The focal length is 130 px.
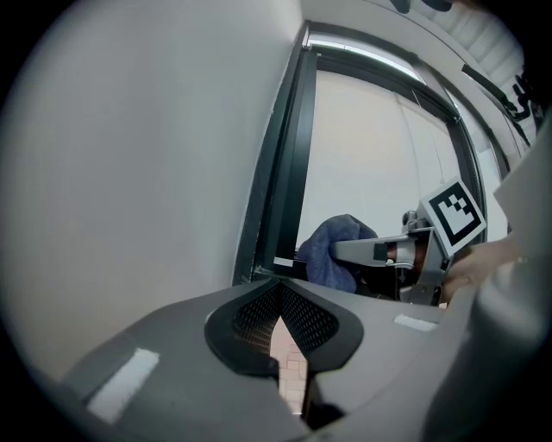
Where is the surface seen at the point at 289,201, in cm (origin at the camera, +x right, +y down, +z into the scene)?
(2.2, -3.0, 23.1)

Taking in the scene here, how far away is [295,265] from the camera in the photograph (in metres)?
0.220

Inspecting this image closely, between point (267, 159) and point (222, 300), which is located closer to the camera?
point (222, 300)

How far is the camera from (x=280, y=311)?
0.100 metres

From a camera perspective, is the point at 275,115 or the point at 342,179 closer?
the point at 275,115

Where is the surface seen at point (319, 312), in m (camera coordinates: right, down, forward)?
(0.025, 0.055, 0.065)

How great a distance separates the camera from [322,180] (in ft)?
1.055

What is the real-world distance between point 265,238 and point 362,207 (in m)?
0.264

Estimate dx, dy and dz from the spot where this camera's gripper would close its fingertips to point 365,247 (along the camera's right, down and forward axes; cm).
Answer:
(10.1, -1.8, 3.2)

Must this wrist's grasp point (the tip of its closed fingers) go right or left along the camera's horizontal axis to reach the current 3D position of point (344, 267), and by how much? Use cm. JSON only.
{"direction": "right", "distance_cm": 9.0}

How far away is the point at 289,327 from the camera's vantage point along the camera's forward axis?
8.9cm

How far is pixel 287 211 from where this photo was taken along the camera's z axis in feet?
0.754

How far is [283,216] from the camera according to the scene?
0.753 ft

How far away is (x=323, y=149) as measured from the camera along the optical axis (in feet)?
1.078

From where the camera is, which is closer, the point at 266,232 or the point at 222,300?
the point at 222,300

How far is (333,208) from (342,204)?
2.9 cm

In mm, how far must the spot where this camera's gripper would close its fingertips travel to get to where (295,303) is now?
27

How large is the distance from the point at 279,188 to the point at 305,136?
128 mm

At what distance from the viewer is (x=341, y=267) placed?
17.2 cm

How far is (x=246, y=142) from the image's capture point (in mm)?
191

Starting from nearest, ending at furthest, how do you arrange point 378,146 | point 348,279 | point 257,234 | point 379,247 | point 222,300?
point 222,300 < point 379,247 < point 348,279 < point 257,234 < point 378,146

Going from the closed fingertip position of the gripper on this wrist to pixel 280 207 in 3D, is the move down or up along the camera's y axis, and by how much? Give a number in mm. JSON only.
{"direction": "up", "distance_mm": 73}

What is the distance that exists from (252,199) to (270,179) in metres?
0.050

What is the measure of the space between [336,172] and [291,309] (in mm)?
337

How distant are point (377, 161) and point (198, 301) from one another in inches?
18.79

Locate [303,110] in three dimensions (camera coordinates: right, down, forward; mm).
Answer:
(61, -251, 251)

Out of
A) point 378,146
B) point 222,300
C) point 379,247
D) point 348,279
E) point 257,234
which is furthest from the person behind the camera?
point 378,146
